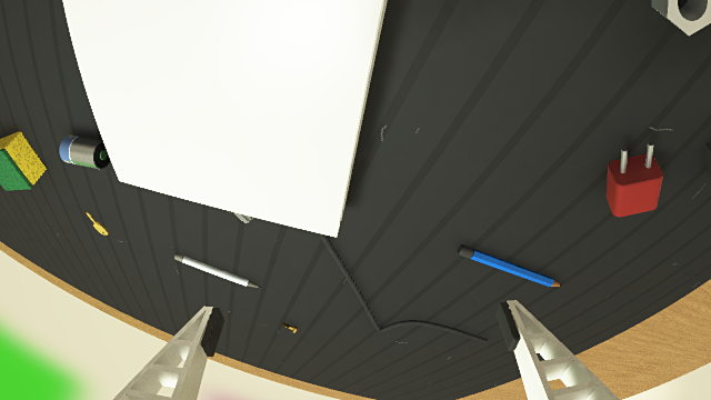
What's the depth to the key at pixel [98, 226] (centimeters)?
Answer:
38.5 cm
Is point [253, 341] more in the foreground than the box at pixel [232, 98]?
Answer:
No
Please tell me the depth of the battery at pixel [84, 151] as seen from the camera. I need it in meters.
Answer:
0.252 m
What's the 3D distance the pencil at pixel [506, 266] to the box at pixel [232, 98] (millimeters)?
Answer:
247 mm
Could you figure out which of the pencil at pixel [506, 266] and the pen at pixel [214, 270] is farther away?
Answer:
The pen
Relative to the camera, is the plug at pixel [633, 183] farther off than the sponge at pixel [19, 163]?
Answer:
No
